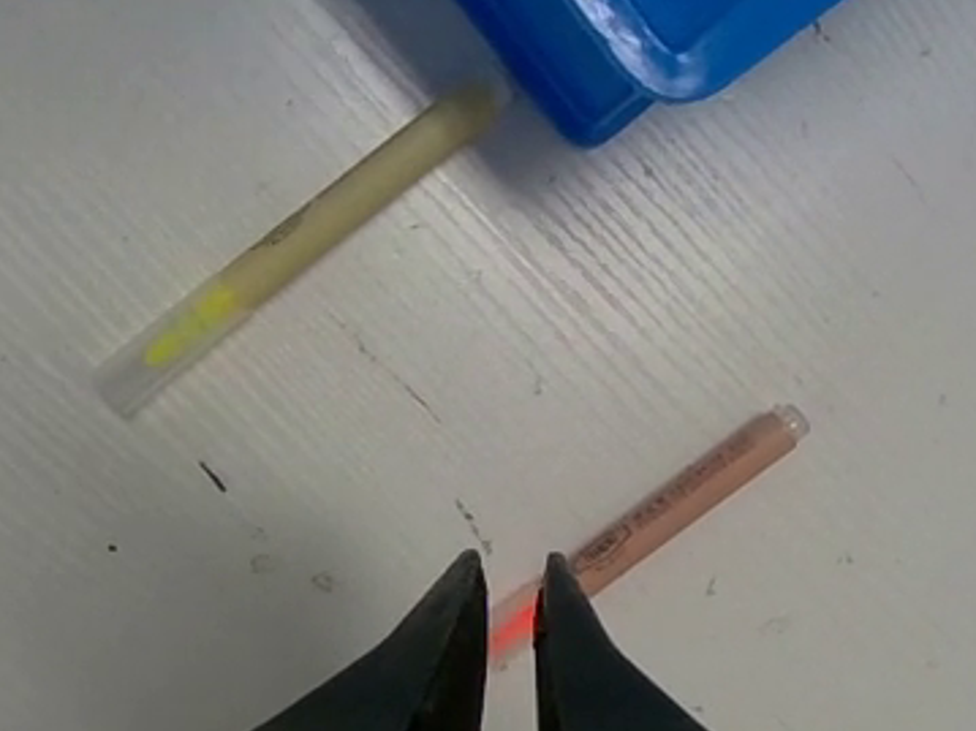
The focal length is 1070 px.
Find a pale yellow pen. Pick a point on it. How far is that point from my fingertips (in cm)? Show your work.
Where the fingertips would meet: at (510, 577), depth ≈ 14.9 cm
Pale yellow pen: at (455, 123), depth ≈ 25.3 cm
Ahead = object depth - fingertip depth = 25.3 - 14.9 = 10.4 cm
Right of the fingertips ≈ -1.8 cm
Down from the fingertips ≈ -9.6 cm
Total distance = sqrt(ahead^2 + right^2 + down^2) = sqrt(10.4^2 + (-1.8)^2 + (-9.6)^2) = 14.3 cm
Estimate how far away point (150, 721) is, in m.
0.265
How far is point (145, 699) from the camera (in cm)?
26.4
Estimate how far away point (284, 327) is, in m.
0.258
